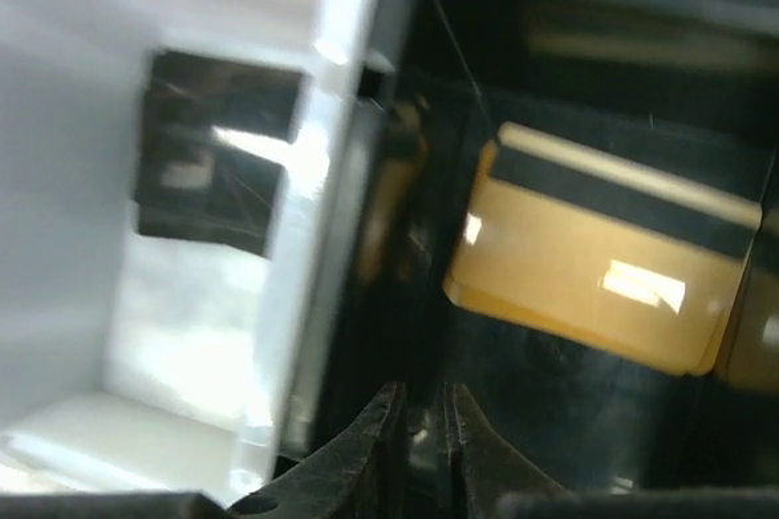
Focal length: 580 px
The span of the gold credit card @ (604, 246) from edge to edge is 5.9 cm.
Physically, the gold credit card @ (604, 246) is about 8.9 cm in length.
The depth of the gold credit card @ (604, 246) is 18.5 cm.
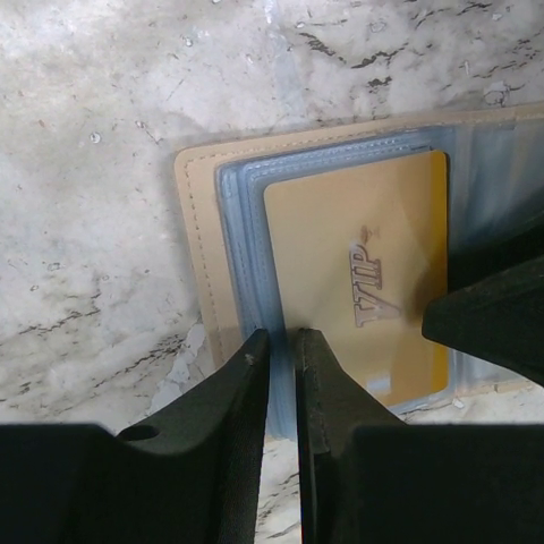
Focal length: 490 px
The span of the gold card @ (355, 218) from edge to edge is 5.3 cm.
The depth of the gold card @ (355, 218) is 14.3 cm.
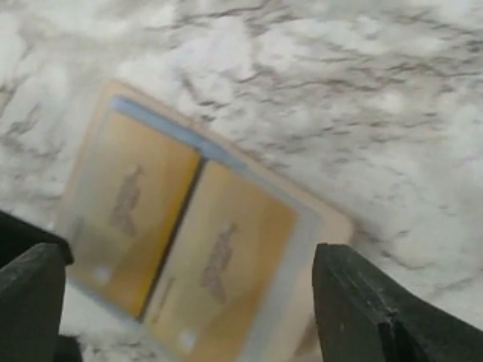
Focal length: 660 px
The depth of the gold credit card @ (235, 232) is 27.3 cm.
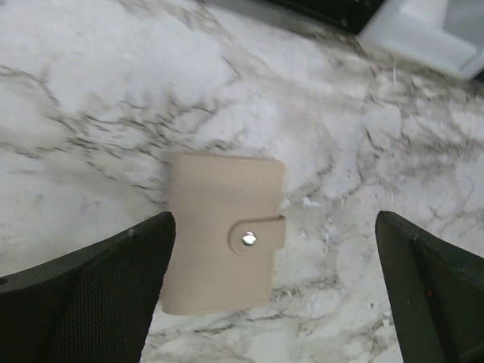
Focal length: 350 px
The depth of the tan strap is 24.2 cm.
